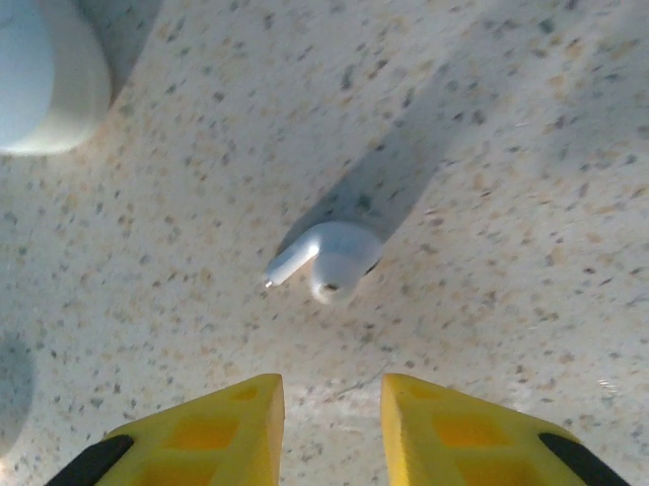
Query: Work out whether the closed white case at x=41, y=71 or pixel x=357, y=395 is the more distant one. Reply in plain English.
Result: I'd go with pixel x=357, y=395.
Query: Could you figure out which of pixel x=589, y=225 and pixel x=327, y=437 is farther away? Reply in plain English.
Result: Farther: pixel x=327, y=437
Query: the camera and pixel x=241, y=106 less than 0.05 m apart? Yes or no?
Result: no
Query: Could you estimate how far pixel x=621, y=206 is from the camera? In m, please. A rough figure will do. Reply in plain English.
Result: About 0.10 m.
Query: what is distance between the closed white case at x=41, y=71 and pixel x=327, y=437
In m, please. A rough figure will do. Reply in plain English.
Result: ~0.12 m
